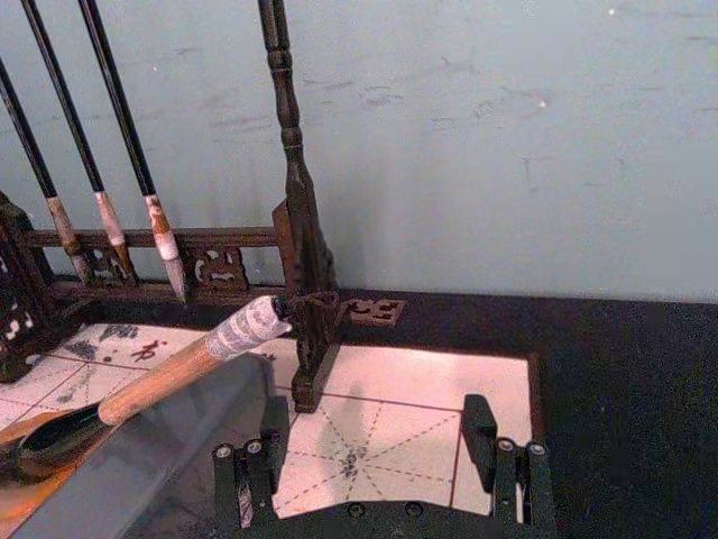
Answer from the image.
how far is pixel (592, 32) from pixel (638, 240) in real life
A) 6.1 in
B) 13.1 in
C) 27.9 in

A

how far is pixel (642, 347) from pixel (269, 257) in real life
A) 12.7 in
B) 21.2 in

A

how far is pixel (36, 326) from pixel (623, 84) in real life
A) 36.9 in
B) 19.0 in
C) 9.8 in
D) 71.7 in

B

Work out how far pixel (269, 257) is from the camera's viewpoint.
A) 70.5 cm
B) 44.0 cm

B

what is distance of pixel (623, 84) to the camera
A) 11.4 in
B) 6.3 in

A

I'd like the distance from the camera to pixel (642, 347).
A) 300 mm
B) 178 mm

A

